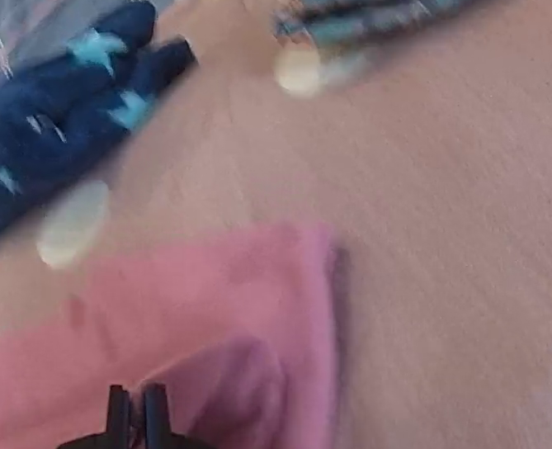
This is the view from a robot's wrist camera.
The camera sees pixel (43,21) at a depth of 85.5 cm.
Pixel (295,426) appears at a camera distance of 15.0 cm.
Pixel (282,118) and pixel (43,21) are 82.2 cm apart.
Pixel (497,356) and pixel (61,364) are 20.3 cm apart.
Judging by eye, pixel (95,29) is 37.6 cm from the camera.
When pixel (282,118) and pixel (497,356) are compared by camera distance, the farther is pixel (282,118).
